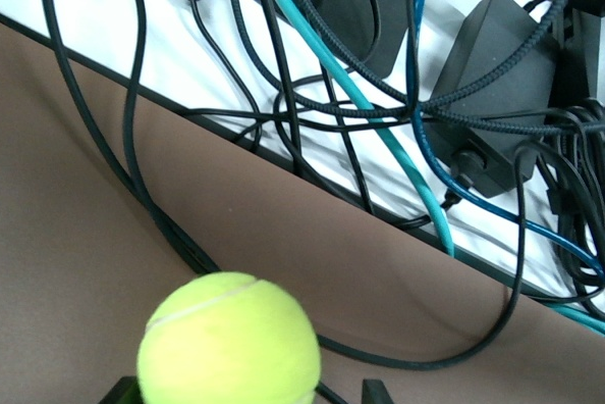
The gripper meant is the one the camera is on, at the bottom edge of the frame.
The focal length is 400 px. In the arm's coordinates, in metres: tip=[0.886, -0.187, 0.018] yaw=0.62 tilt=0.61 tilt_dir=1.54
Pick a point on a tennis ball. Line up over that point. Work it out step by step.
Tennis ball: pixel (228, 361)
Going straight down, the gripper lands at: (255, 390)
Error right in the image ~ -0.023 m
Error up in the image ~ 0.008 m
Image right, in the arm's axes = (cos(yaw), sin(yaw)) = (cos(0.62), sin(0.62)) = (0.814, 0.581)
Image up, in the arm's axes = (-sin(yaw), cos(yaw)) = (-0.581, 0.814)
Move = error right * image right + error up * image up = -0.023 * (0.814, 0.581) + 0.008 * (-0.581, 0.814) = (-0.023, -0.007) m
Goal = tip + move = (0.886, -0.187) + (-0.023, -0.007) = (0.863, -0.194) m
Length of the move = sqrt((-0.023)**2 + (-0.007)**2) = 0.024 m
Lined up before the move (within 0.02 m)? 0.024 >= 0.02, so no
